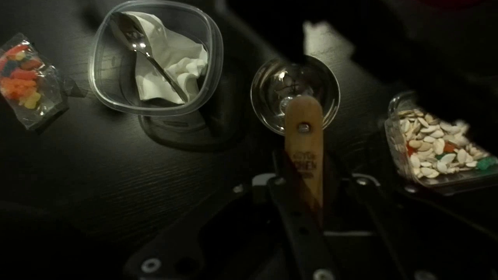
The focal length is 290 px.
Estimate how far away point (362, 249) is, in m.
0.09
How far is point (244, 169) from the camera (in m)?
0.43
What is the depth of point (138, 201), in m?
0.43
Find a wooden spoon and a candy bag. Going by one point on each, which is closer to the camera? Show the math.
Wooden spoon: at (305, 142), depth ≈ 15.0 cm
Candy bag: at (23, 81), depth ≈ 43.8 cm
Depths: 15.0 < 43.8
Closer: wooden spoon
